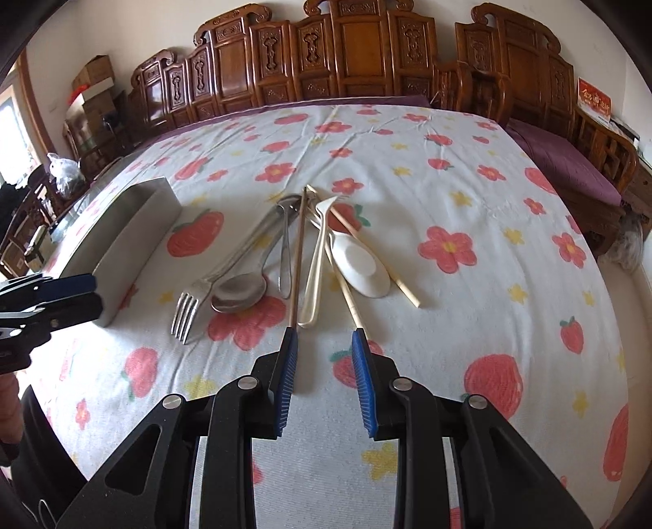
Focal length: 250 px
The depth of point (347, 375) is 15.1cm.
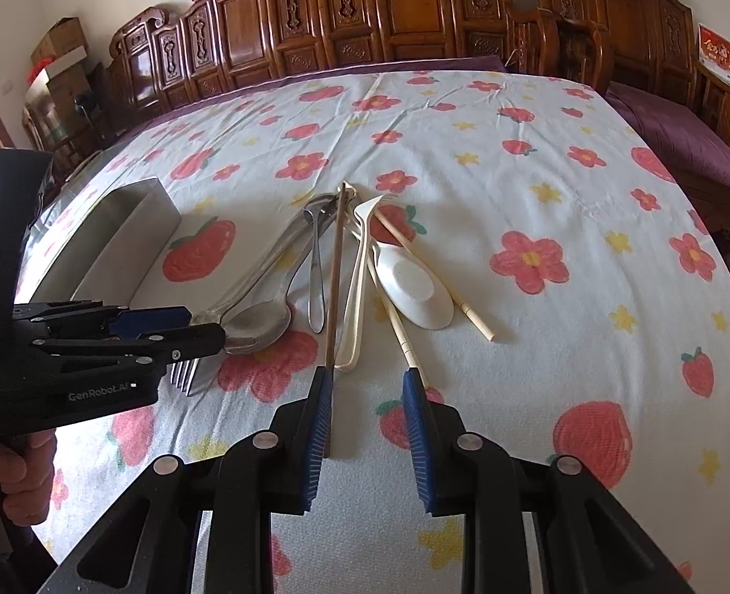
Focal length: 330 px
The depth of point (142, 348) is 12.2cm.
